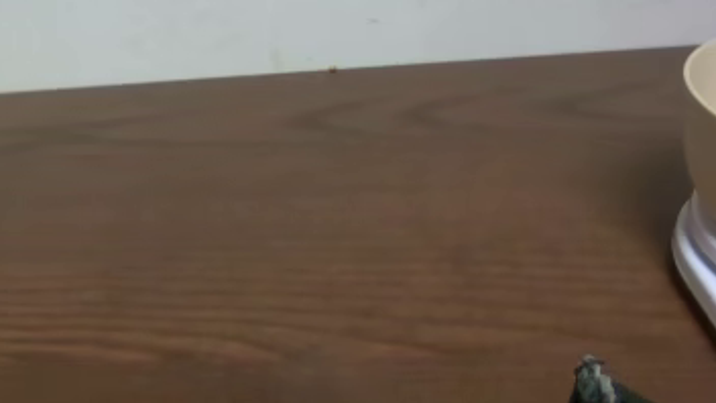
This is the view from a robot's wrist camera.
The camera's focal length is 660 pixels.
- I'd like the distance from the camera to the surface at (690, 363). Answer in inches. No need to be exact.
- About 12 in.
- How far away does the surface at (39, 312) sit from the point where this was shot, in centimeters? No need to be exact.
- About 34 cm from the camera.
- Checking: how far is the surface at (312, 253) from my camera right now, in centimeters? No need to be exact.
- It's 38 cm away.
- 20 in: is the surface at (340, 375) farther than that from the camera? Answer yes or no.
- No
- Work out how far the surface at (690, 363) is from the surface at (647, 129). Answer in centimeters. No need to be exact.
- Approximately 22 cm.
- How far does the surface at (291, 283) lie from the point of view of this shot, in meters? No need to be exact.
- I'd estimate 0.36 m.
